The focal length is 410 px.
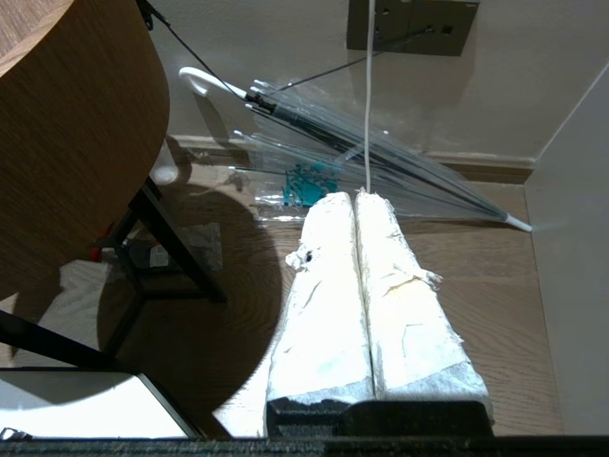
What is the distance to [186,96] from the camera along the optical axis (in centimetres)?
76.3

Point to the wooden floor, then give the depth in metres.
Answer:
(481, 304), 0.721 metres

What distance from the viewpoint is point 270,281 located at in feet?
2.62

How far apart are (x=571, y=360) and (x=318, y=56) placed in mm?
605

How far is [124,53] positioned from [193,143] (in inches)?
23.40

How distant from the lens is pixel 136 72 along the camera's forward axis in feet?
1.10

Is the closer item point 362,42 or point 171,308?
point 362,42

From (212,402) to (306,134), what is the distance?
0.50 metres

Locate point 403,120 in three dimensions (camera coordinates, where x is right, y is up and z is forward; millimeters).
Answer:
(181, 196, 741)

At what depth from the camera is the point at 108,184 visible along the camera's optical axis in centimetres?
33.3

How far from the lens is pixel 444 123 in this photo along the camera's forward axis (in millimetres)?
730

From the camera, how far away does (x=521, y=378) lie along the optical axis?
663 millimetres

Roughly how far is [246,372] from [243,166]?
1.439 feet

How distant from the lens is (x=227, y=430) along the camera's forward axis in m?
0.69

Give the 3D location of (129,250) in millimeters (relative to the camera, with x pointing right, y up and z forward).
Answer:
(-347, -44, 818)

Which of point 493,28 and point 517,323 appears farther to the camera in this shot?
point 517,323

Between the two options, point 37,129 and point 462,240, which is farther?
point 462,240

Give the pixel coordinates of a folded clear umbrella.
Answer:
(354,159)

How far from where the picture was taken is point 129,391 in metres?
0.46
